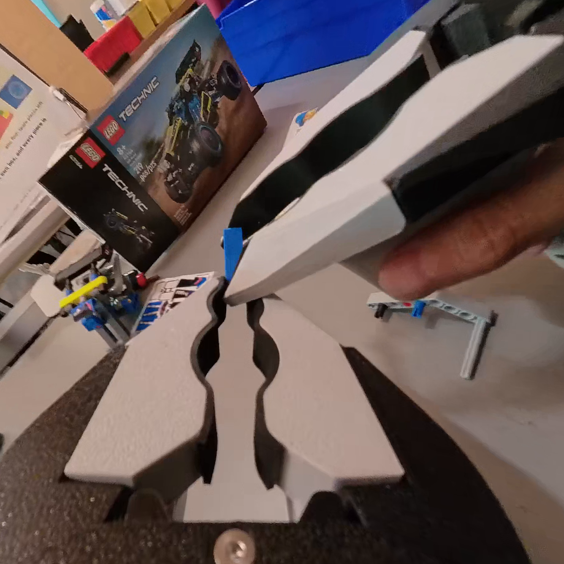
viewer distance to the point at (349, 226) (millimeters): 96
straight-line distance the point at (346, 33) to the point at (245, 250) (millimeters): 442
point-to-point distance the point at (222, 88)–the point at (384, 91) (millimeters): 342
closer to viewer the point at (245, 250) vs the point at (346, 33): point at (245, 250)
